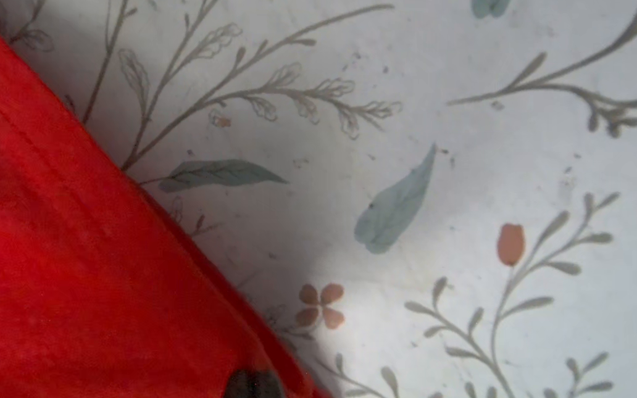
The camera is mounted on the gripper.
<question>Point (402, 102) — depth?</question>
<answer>Around 11.2 cm.</answer>
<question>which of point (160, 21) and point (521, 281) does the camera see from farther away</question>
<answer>Point (521, 281).</answer>
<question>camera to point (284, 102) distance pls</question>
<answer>Around 10.9 cm.</answer>
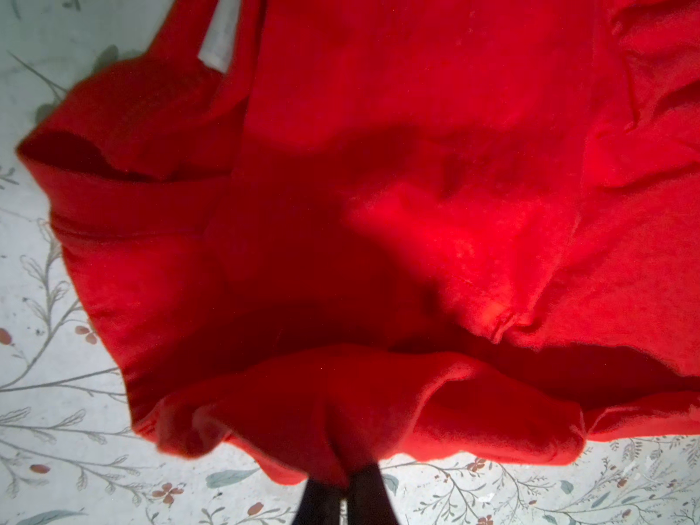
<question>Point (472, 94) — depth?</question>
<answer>Around 11.7 cm.</answer>
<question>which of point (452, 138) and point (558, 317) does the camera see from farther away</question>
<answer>Point (558, 317).</answer>
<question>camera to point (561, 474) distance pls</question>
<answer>Around 26.2 cm.</answer>
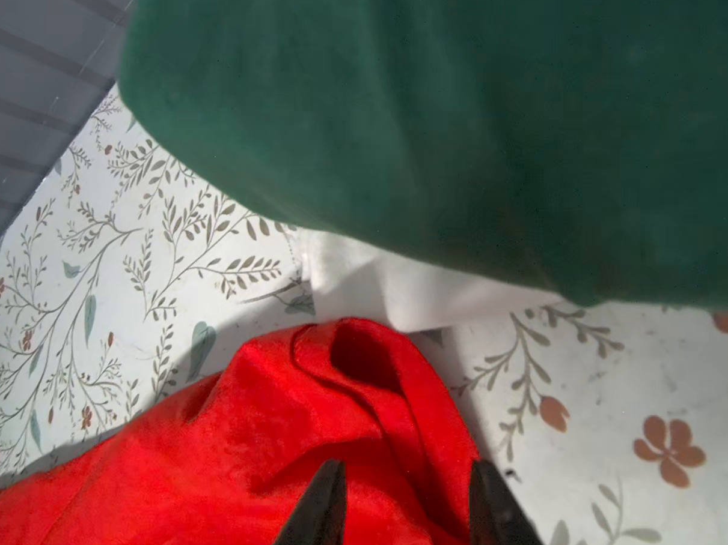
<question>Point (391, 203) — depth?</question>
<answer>Around 8.3 cm.</answer>
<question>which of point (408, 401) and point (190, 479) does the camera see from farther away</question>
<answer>Point (190, 479).</answer>
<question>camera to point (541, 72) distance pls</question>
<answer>Around 6.3 cm.</answer>
